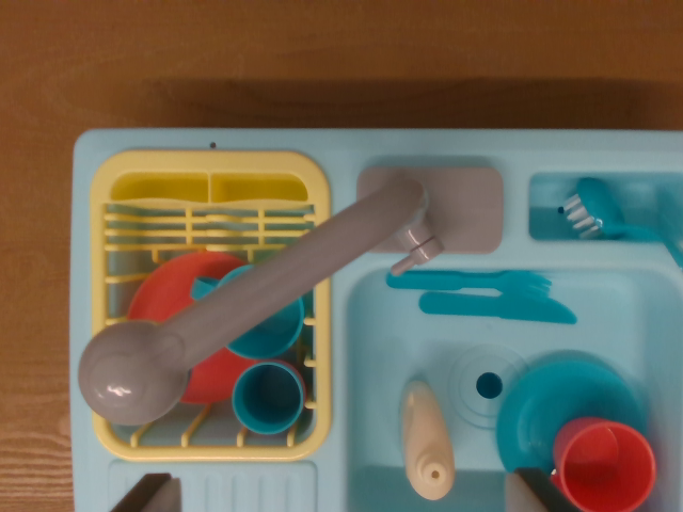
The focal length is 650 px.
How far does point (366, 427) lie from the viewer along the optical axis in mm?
453

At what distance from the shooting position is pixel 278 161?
38.9cm

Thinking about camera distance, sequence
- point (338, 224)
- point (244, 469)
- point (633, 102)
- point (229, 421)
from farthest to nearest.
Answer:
1. point (633, 102)
2. point (229, 421)
3. point (244, 469)
4. point (338, 224)

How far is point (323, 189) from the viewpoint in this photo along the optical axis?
15.20 inches

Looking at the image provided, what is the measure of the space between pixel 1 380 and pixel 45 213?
0.13m

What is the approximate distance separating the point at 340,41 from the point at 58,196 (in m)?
0.25

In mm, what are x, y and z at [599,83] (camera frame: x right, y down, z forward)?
(189, -134, 490)

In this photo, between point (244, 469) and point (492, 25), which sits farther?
point (492, 25)

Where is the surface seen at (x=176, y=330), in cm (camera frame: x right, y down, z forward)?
(-5.3, 2.1, 20.4)

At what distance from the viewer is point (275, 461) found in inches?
15.45

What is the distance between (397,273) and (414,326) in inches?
4.52

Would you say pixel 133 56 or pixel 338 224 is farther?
pixel 133 56

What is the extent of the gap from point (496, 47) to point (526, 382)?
247mm

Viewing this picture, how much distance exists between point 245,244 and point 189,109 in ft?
0.46

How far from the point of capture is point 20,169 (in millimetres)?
504

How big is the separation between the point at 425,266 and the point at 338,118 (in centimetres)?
16.0

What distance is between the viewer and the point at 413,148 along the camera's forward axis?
39.2 centimetres

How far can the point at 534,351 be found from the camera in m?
0.45

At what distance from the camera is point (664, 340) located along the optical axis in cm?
41.5

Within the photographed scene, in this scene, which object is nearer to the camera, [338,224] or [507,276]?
[338,224]

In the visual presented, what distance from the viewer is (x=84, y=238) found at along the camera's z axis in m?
0.40

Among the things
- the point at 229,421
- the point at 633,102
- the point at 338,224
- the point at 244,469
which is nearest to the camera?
the point at 338,224

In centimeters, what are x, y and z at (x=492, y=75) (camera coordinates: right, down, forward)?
(11.0, -14.1, 49.1)
